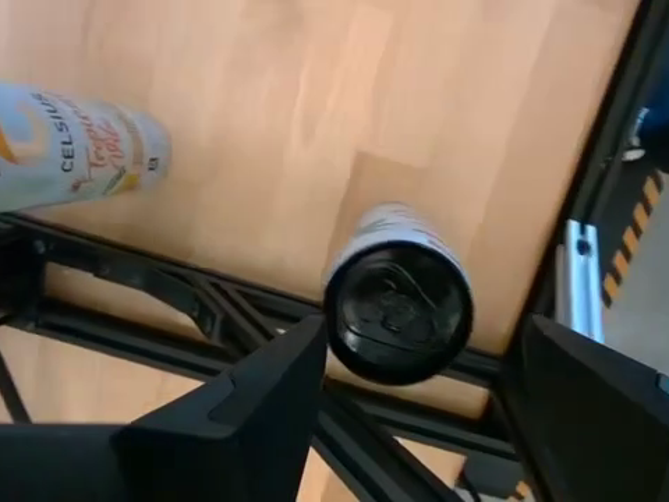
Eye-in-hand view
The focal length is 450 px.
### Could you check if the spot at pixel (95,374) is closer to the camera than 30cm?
Nope

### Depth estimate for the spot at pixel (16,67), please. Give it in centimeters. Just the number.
31.4

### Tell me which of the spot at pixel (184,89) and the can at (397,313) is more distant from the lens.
spot at pixel (184,89)

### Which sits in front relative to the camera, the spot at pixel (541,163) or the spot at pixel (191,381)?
spot at pixel (541,163)

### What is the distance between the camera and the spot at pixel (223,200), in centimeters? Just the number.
31.7

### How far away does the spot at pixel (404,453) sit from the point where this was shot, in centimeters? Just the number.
18.0

